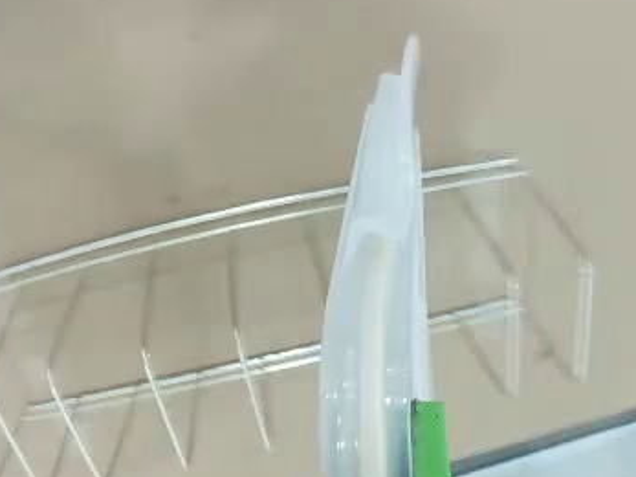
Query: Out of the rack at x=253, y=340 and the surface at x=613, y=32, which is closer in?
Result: the surface at x=613, y=32
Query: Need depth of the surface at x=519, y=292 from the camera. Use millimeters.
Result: 360 mm
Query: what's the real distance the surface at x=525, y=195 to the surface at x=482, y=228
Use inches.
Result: 1.1 in
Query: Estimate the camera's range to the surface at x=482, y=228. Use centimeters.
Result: 34.3 cm
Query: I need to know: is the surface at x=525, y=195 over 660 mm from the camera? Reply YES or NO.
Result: NO
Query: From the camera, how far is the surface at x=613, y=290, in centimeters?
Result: 36.5 cm
